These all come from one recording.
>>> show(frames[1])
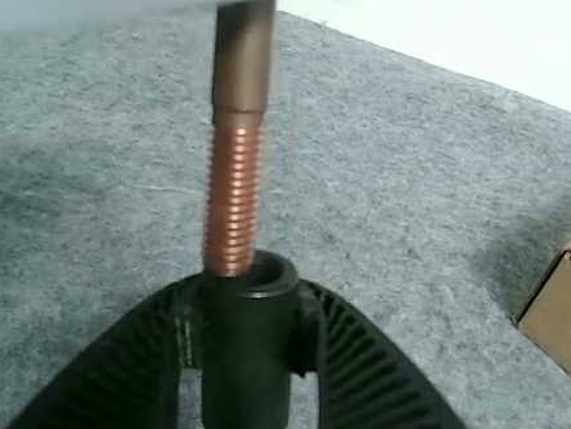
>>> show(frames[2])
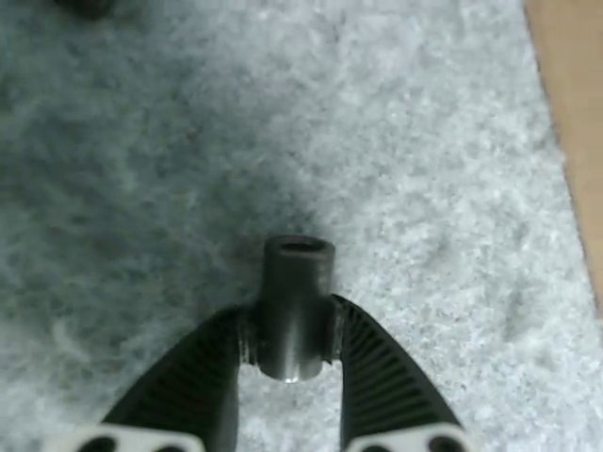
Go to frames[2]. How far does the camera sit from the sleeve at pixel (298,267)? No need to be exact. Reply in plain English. About 105 millimeters.
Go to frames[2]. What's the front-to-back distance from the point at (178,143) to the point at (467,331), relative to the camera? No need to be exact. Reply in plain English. That's about 39 millimeters.
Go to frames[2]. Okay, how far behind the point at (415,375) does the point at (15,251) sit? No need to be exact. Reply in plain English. 38 millimeters behind.
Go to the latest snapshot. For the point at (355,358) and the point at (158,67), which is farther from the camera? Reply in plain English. The point at (158,67) sits farther back.
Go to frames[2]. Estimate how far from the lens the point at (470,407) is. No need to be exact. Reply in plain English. About 181 millimeters.
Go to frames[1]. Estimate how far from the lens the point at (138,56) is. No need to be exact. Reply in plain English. 393 millimeters.
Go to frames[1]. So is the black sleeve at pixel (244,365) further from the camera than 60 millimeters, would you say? Yes.
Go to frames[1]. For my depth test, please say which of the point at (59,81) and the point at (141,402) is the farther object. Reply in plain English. The point at (59,81) lies farther out.
